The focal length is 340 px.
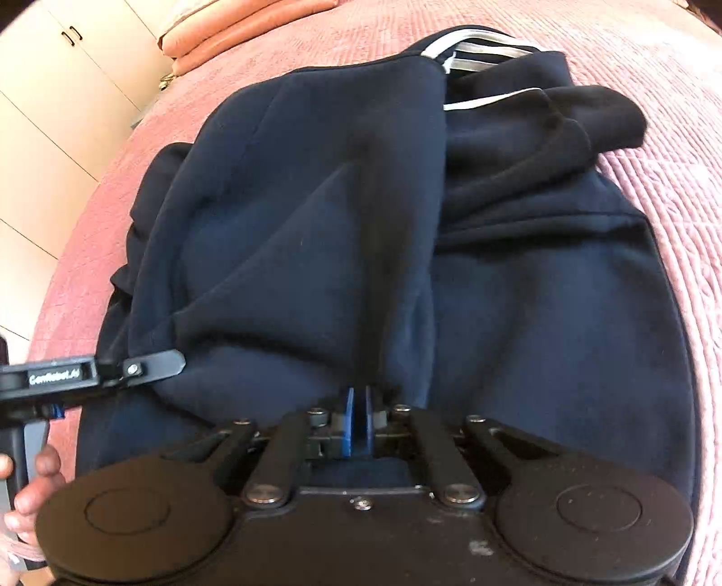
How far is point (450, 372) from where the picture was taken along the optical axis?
14.9 cm

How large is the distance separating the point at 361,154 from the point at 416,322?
119 mm

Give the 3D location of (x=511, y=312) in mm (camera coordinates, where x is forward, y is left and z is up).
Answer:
(149, -71, 1)

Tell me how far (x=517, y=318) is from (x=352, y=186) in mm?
124

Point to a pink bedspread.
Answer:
(677, 189)

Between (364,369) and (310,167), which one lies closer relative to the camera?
(364,369)

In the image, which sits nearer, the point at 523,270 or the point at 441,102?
the point at 523,270

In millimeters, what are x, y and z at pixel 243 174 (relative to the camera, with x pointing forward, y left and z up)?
(235, 94, 110)

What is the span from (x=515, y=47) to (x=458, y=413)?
31.4cm

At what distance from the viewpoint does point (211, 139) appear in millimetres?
226

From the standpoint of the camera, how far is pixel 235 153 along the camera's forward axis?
0.23m

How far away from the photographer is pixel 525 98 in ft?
0.62

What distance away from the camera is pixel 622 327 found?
128 mm

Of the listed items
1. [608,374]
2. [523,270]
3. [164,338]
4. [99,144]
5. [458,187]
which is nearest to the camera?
[608,374]

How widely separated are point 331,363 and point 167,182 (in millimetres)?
291

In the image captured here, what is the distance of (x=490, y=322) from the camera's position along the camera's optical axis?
0.495 feet

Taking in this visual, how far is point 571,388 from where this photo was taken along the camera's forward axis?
12.7 cm

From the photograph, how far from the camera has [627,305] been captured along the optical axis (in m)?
0.13

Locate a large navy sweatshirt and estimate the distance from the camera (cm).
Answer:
[518, 288], 15.2 cm
